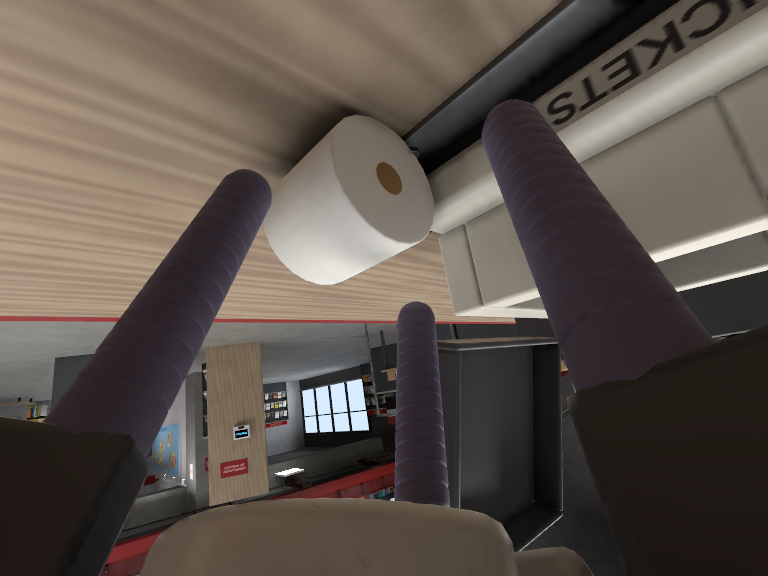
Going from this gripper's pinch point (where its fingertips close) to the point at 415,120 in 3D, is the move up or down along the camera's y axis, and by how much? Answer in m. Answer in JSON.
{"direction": "up", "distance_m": 0.050}

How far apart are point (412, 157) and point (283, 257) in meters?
0.077

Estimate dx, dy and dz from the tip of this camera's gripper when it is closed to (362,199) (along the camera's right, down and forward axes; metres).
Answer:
(-0.010, -0.007, 0.001)

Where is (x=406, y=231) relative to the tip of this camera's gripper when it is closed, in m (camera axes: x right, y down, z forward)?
(0.007, 0.003, 0.015)

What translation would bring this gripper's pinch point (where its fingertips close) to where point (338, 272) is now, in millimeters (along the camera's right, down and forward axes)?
(-23, 20, 34)

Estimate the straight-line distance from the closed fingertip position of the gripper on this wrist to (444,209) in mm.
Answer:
48

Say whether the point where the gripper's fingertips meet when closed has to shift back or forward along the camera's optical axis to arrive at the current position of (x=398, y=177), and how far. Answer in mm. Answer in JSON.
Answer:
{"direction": "forward", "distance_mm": 22}

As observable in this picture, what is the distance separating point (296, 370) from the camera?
11700 millimetres

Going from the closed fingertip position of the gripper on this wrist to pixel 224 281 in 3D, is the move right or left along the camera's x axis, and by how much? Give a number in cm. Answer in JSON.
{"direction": "left", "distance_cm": 4.2}

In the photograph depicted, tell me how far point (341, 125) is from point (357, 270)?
6.3 centimetres

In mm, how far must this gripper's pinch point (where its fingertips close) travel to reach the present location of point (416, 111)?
58

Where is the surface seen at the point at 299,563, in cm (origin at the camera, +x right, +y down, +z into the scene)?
(-0.8, 2.6, 3.5)

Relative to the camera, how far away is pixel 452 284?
0.620 ft

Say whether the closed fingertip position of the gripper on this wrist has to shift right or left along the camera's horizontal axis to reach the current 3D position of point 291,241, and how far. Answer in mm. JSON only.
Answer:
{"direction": "left", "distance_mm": 43}

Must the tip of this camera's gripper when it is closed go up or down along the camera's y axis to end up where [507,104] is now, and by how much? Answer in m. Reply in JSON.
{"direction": "up", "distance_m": 0.023}

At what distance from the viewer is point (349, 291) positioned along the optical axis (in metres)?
0.427

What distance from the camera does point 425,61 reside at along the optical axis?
5.43 inches

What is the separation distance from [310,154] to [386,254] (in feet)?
0.171

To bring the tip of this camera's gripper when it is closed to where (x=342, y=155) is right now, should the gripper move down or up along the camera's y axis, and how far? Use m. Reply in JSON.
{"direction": "up", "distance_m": 0.024}

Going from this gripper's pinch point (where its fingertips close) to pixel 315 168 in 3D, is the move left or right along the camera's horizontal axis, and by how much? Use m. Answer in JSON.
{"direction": "left", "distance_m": 0.029}
